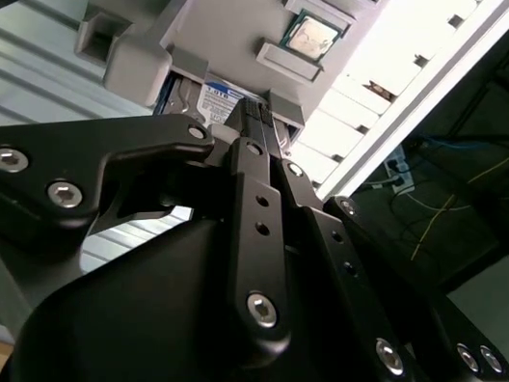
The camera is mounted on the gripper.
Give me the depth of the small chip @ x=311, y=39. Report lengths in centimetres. around 30.8 cm
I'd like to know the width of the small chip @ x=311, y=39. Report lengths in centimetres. around 3.3 cm
